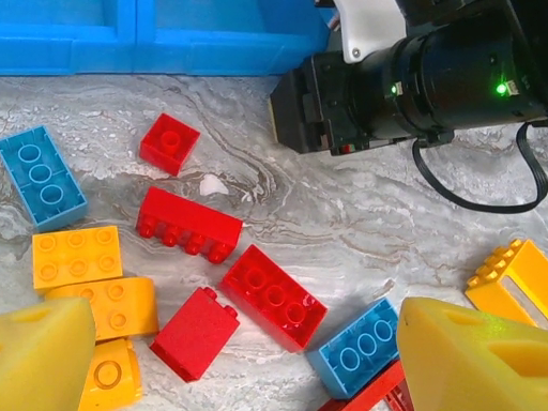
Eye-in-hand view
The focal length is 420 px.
[INFO] lateral correction for the bright blue rectangular plastic bin at [20, 50]: 14.4 cm to the left
[INFO] the bright blue rectangular plastic bin at [20, 50] up/down offset (gripper frame): 2.1 cm up
[INFO] the bright blue rectangular plastic bin at [20, 50] depth: 26.8 cm
